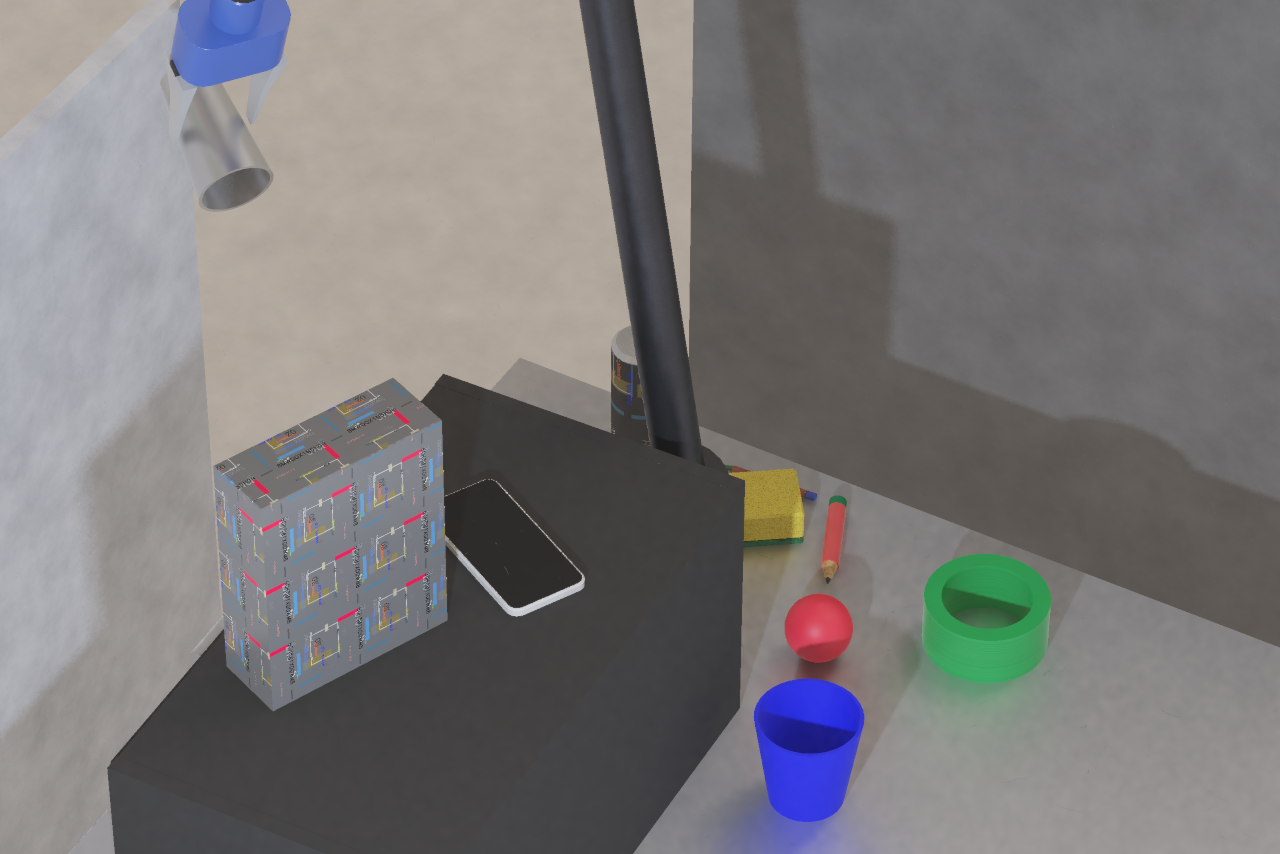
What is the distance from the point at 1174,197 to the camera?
454.3cm

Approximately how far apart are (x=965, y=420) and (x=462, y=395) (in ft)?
2.58

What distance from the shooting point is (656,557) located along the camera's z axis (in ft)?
13.28

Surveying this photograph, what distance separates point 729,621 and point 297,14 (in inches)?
84.43

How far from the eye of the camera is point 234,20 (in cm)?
413.5

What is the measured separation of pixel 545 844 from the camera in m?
3.96

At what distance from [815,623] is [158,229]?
78.1 cm

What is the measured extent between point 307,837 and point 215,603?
1.24 m

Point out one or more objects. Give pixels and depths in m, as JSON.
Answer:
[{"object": "marker", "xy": [833, 536], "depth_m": 4.403}, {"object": "ball", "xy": [818, 628], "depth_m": 4.272}]

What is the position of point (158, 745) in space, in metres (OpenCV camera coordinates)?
(-0.359, 0.237, 3.890)

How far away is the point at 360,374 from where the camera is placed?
18.634 ft

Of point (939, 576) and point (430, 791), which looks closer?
point (430, 791)

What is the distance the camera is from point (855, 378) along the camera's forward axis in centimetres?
488.0

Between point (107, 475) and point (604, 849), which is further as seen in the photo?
point (107, 475)

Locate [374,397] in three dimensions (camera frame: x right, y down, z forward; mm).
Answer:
(-197, -22, 3875)

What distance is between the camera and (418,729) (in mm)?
3904

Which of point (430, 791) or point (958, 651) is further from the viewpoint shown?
point (958, 651)

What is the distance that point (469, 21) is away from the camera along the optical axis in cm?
615.8
